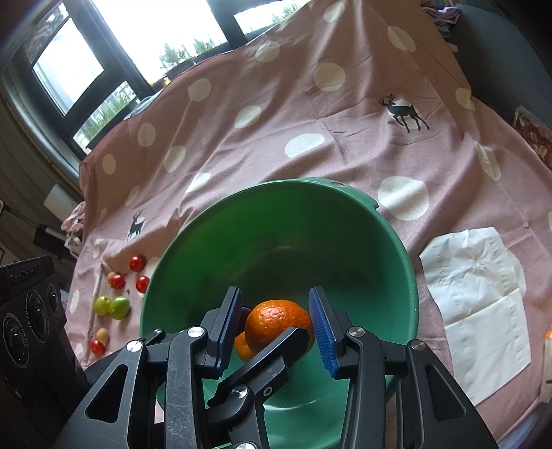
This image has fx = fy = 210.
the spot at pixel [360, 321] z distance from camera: 15.4 centimeters.
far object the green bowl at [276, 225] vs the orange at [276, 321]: The green bowl.
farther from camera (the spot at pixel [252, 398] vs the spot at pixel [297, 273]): The spot at pixel [297, 273].
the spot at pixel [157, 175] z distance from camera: 45.7 centimeters.
